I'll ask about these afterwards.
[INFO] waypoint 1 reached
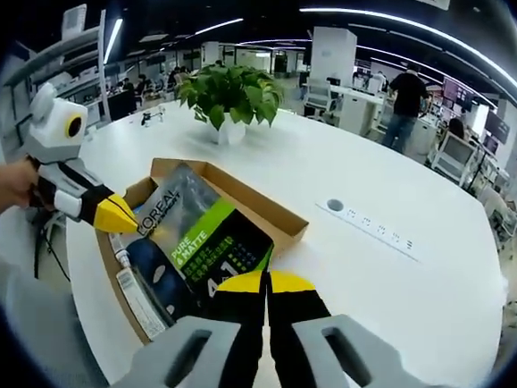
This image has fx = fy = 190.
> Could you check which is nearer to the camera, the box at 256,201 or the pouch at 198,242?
The pouch
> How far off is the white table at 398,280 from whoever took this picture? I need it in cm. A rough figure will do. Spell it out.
Twenty-five centimetres
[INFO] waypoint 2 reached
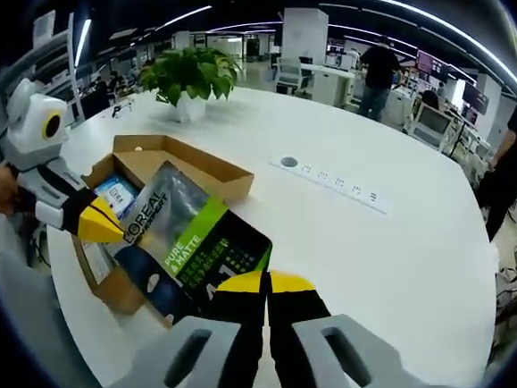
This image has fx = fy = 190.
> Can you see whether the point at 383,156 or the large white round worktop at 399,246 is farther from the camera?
The point at 383,156
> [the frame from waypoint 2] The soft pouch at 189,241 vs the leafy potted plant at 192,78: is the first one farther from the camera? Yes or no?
No
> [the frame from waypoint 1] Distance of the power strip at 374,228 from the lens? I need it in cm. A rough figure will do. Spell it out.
Thirty-six centimetres
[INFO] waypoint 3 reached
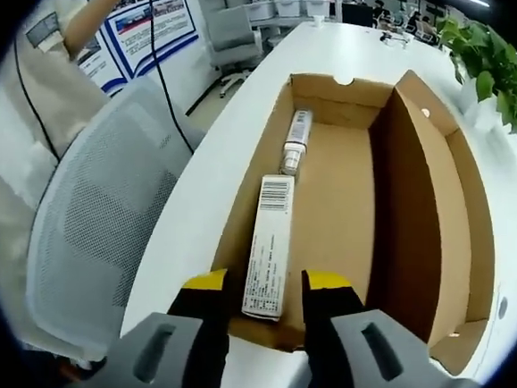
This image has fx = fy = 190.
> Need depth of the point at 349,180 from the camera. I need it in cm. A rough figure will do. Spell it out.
Twenty-two centimetres
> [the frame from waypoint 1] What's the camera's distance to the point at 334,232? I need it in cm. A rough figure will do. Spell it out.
Thirty-six centimetres
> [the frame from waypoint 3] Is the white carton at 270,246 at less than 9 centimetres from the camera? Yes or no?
No
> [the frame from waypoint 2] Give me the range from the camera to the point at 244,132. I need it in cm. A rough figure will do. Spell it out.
Fifty-six centimetres
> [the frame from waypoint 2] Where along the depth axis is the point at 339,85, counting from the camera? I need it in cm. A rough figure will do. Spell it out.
Two hundred forty-two centimetres
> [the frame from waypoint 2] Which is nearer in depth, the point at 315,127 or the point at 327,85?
The point at 315,127
